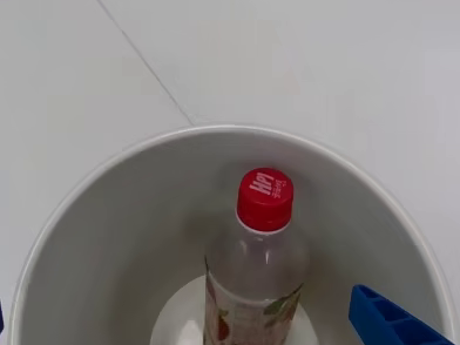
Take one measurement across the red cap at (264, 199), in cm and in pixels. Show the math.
Real size ≈ 3.3 cm
Endpoints: (261, 231), (268, 168)
Size in pixels = √((268 - 261)² + (231 - 168)²) = 63 px
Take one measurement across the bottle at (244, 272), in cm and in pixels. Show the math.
Real size ≈ 5.4 cm
Endpoints: (207, 263), (300, 287)
Size in pixels = √((300 - 207)² + (287 - 263)²) = 96 px
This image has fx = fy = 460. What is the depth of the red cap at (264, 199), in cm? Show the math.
Distance = focal length · real size / size in pixels = 460 · 3.3 / 63 = 24.1 cm
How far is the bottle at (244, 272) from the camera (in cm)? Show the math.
Distance = focal length · real size / size in pixels = 460 · 5.4 / 96 = 25.9 cm
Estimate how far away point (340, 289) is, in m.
0.33
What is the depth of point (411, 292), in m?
0.23
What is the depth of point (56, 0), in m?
0.64
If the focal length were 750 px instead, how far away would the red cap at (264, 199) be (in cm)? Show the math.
Distance = focal length · real size / size in pixels = 750 · 3.3 / 63 = 39.3 cm
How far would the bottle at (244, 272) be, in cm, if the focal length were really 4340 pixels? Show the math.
Distance = focal length · real size / size in pixels = 4340 · 5.4 / 96 = 244.1 cm
